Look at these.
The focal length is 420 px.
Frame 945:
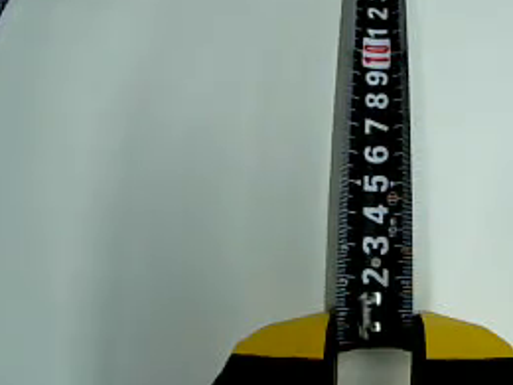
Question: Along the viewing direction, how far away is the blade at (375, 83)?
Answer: 14.1 centimetres.

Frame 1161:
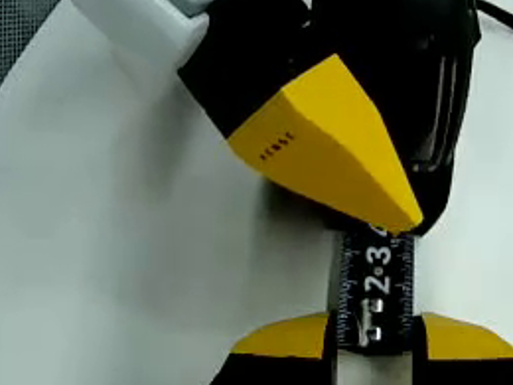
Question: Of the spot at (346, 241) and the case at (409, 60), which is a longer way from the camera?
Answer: The spot at (346, 241).

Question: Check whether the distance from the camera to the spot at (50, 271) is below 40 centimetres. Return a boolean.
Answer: True

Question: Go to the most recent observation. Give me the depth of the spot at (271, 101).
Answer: 9.3 centimetres.

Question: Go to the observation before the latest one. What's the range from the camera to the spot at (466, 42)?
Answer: 15.1 centimetres.

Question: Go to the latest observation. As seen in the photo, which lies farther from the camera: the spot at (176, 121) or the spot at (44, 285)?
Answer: The spot at (176, 121).

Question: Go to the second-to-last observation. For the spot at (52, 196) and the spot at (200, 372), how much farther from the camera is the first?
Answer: 3.5 centimetres.

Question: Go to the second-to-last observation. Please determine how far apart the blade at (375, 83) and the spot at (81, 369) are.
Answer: 16.8 centimetres.

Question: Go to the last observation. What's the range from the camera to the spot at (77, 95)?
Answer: 22.2 centimetres.

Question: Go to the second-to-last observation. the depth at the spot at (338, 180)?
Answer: 14.6 centimetres.

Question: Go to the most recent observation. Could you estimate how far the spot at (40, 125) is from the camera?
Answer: 21.8 centimetres.

